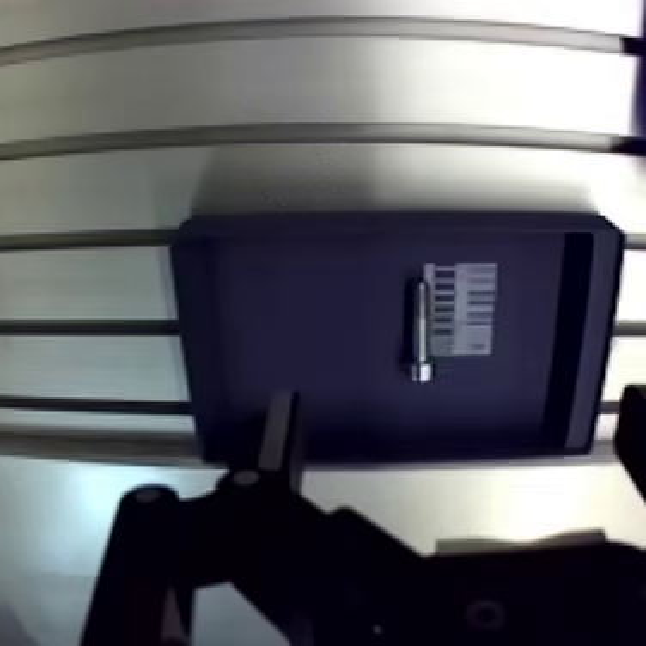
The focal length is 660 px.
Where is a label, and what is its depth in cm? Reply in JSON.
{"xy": [464, 313], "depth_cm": 32.8}
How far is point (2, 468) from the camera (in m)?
0.367
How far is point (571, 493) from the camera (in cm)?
37.3
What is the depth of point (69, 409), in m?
0.365
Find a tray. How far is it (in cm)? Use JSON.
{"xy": [274, 327], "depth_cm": 33.3}
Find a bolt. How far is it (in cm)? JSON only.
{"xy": [421, 330], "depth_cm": 32.2}
